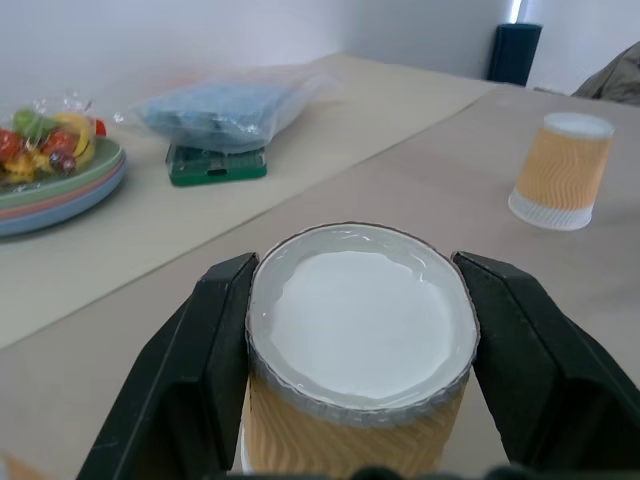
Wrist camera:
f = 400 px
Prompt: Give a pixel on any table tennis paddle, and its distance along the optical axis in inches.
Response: I can't see the table tennis paddle here.

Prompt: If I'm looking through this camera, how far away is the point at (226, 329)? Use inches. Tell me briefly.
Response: Approximately 2.8 inches.

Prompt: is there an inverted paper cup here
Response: yes

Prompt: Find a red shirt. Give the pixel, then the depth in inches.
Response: I can't tell, because I don't see any red shirt.

